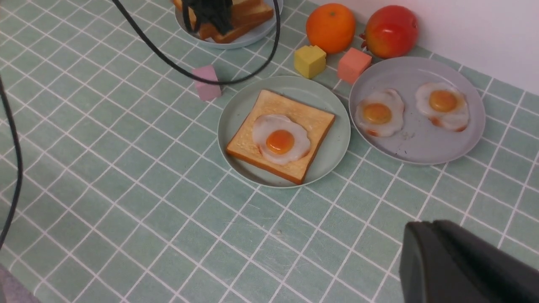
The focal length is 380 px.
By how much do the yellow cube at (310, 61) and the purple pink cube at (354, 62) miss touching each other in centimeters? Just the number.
2

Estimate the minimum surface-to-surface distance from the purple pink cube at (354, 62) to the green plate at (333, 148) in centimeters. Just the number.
4

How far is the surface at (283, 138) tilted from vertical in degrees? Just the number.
87

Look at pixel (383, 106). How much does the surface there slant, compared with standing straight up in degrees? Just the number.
82

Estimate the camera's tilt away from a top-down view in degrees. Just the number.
30

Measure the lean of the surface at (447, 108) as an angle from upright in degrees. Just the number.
79

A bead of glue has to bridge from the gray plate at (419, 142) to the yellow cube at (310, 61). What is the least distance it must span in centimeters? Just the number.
6

